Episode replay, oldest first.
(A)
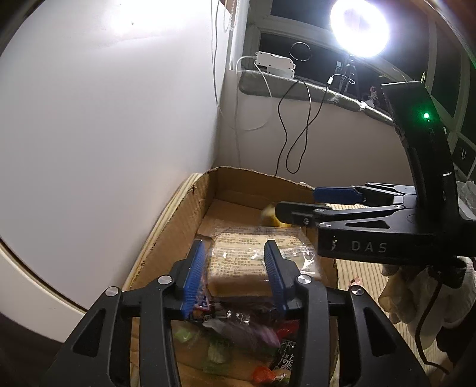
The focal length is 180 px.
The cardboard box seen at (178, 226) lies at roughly 19.5 centimetres from the camera.
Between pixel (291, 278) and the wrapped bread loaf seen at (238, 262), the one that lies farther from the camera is the wrapped bread loaf seen at (238, 262).
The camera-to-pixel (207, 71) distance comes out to 33.9 centimetres.
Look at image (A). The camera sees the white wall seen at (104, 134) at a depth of 12.6 centimetres.
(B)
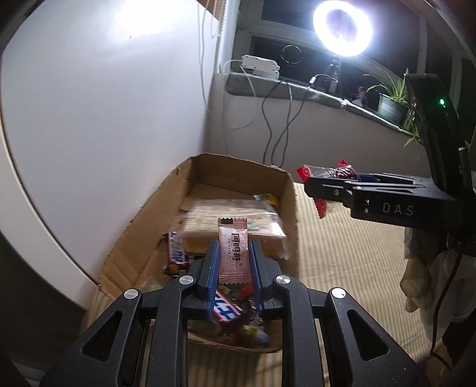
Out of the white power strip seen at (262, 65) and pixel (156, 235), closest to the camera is pixel (156, 235).
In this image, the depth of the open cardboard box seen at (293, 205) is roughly 23.4 centimetres.
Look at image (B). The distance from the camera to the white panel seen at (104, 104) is 14.6 centimetres.
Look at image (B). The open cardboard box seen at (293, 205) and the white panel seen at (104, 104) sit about 26.5 centimetres from each other.
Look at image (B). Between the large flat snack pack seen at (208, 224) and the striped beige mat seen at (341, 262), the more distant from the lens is the striped beige mat.
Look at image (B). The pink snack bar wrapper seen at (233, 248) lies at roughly 12.3 centimetres from the camera.
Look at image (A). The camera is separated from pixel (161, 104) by 21.3 centimetres.
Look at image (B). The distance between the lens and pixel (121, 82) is 15.9 centimetres.
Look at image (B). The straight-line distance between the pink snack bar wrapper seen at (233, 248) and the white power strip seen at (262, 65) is 67.6 centimetres.
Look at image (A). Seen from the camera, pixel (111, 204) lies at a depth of 15.9 centimetres.
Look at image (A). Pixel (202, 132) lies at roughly 43.3 centimetres from the camera.
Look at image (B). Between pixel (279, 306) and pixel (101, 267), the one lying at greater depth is pixel (101, 267).
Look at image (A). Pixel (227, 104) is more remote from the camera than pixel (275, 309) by 40.5 centimetres.
